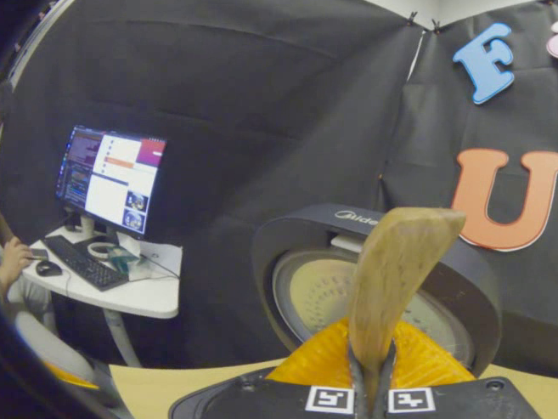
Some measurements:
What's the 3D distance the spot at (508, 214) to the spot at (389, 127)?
68.0 cm
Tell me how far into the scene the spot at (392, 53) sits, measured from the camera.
104.7 cm
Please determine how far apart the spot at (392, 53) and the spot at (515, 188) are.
93.8 cm
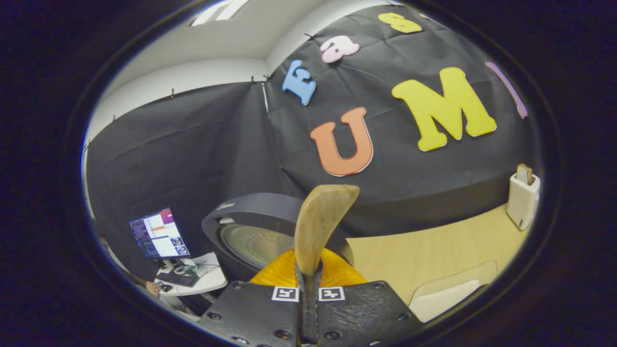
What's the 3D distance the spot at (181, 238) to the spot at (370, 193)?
121.9 cm
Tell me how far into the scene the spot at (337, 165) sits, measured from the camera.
77.7 cm
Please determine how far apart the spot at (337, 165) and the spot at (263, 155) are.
51.9 cm
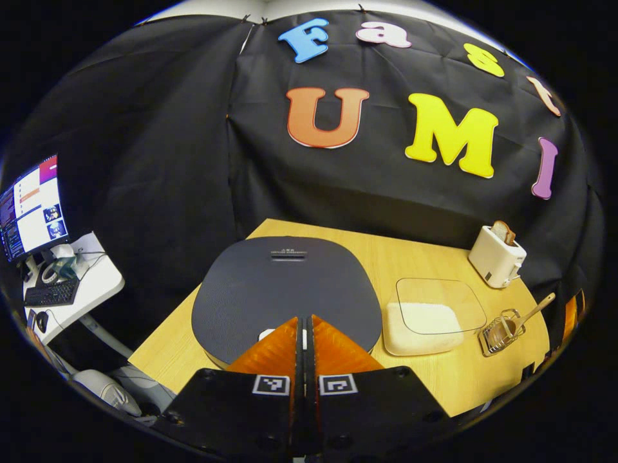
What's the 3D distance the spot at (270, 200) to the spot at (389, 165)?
49.5 cm
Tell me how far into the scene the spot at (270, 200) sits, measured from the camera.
83.7 cm
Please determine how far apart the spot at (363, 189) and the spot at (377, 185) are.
5.2 cm
